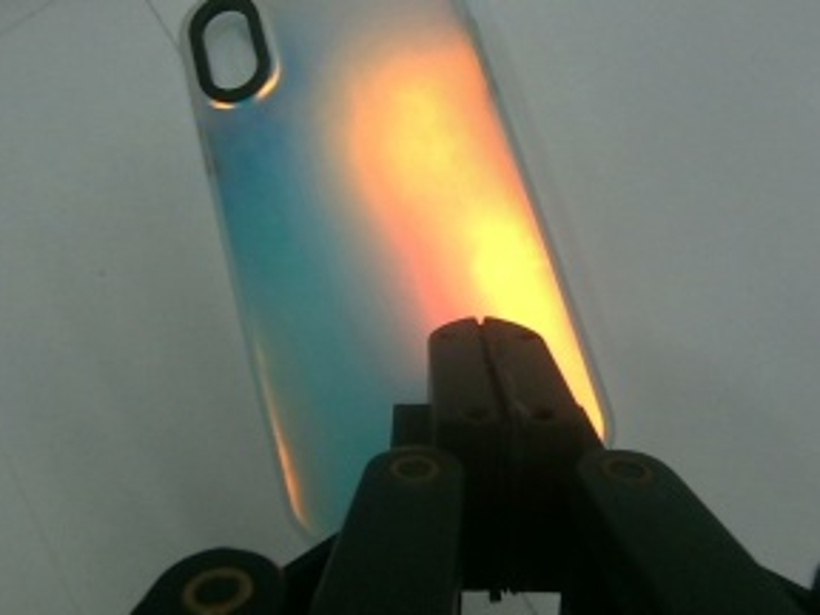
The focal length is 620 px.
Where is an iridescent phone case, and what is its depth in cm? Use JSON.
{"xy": [385, 240], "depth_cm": 15.3}
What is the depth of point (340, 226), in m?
0.155
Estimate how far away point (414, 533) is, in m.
0.061
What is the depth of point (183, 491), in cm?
14.8
